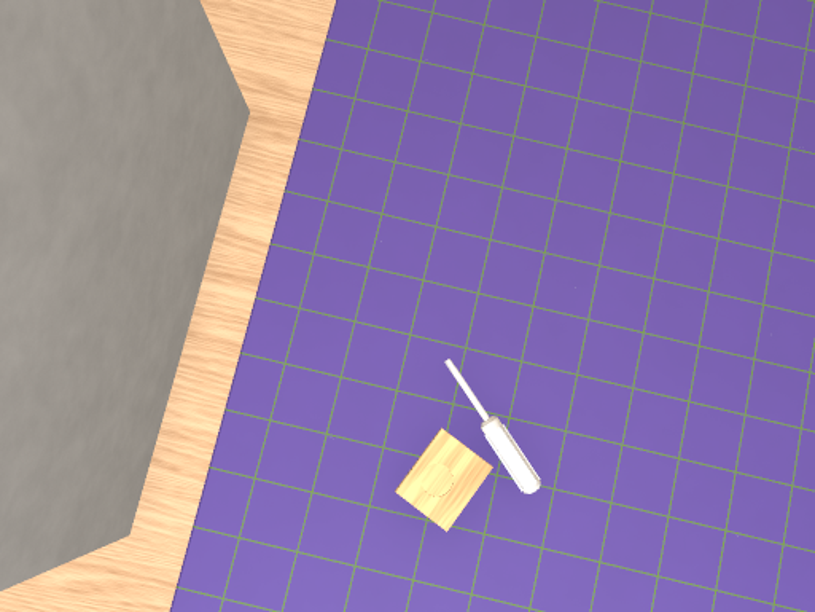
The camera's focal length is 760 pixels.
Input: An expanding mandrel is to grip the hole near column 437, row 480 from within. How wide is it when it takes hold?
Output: 25 millimeters
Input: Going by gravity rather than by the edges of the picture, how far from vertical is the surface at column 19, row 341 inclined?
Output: 0°
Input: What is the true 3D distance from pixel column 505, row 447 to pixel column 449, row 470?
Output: 48 millimeters
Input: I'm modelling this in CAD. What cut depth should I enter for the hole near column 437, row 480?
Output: 4 millimeters
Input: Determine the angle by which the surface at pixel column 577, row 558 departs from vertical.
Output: 90°
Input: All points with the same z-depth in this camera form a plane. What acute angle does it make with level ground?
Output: 9°
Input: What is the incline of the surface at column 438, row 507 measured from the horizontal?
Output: 0°
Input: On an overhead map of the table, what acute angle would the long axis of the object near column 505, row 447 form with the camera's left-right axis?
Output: 56°
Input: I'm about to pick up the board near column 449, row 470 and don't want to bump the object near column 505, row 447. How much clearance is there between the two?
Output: 8 millimeters
